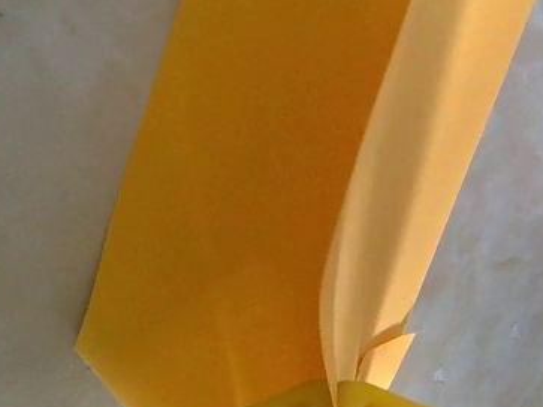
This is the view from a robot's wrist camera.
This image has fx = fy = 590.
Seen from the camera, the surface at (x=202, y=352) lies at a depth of 0.116 m.
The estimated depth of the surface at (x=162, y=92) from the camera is 0.094 m.
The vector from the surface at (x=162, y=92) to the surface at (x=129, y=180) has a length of 0.015 m.
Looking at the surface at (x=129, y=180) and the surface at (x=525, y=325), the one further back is the surface at (x=525, y=325).
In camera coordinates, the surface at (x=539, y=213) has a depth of 0.205 m.
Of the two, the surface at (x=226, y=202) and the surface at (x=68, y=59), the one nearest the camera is the surface at (x=68, y=59).
